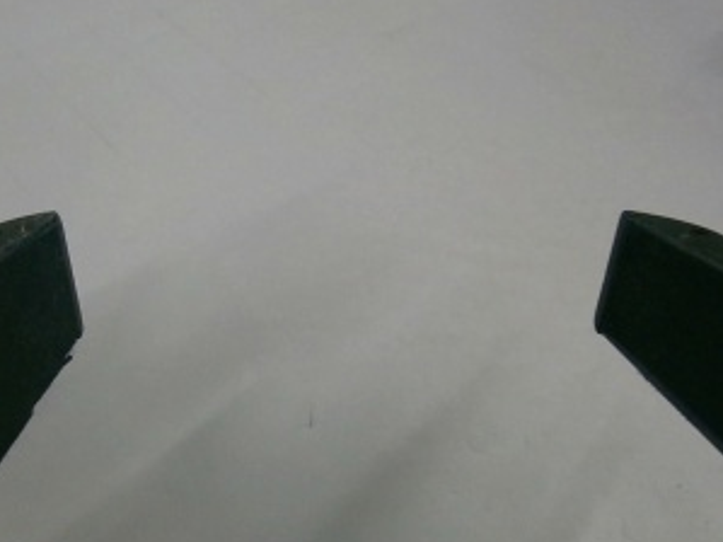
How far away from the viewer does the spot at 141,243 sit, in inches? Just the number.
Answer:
5.7
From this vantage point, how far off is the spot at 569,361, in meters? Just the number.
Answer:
0.153
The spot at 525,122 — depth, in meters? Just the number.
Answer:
0.221
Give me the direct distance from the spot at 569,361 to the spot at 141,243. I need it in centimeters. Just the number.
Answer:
12.6
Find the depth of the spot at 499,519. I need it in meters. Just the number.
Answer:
0.122
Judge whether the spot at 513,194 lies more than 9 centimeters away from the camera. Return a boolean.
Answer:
true
